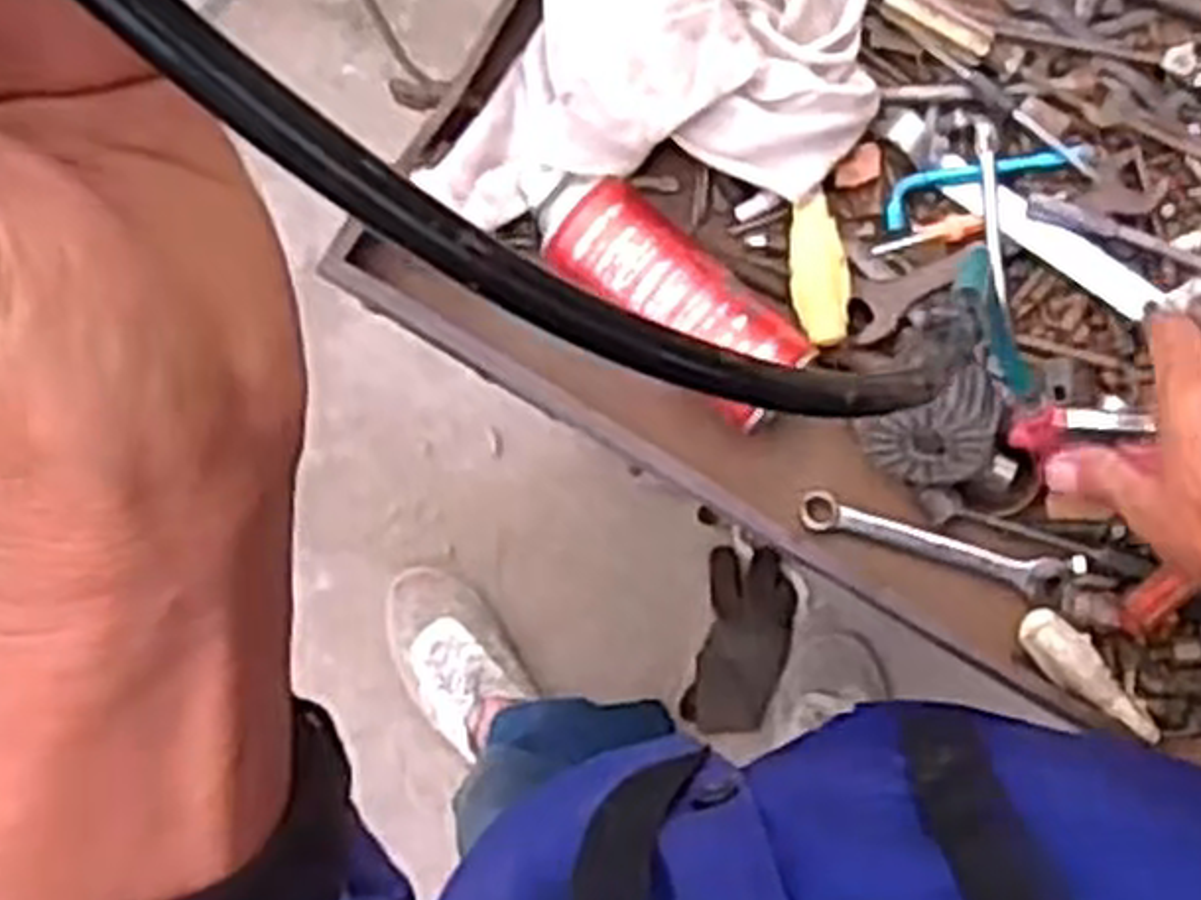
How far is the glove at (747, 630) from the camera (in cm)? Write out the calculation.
Opposite edges: (761, 547), (723, 735)
Real size parallel to the image plane: about 18.5 cm
Apparent size = sqrt((761 - 723)^2 + (735 - 547)^2) = 192 px
Focal length: about 1500 px
Distance from the camera = focal length * real size / apparent size = 1500 * 18.5 / 192 = 144.5 cm
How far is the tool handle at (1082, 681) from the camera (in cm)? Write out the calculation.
Opposite edges: (1017, 629), (1160, 729)
Real size parallel to the image plane: about 8.9 cm
Apparent size = sqrt((1160 - 1017)^2 + (729 - 629)^2) = 174 px
Distance from the camera = focal length * real size / apparent size = 1500 * 8.9 / 174 = 76.7 cm
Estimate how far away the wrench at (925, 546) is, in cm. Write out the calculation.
Opposite edges: (799, 503), (1084, 577)
Real size parallel to the image plane: about 15.4 cm
Apparent size = sqrt((1084 - 799)^2 + (577 - 503)^2) = 294 px
Distance from the camera = focal length * real size / apparent size = 1500 * 15.4 / 294 = 78.6 cm
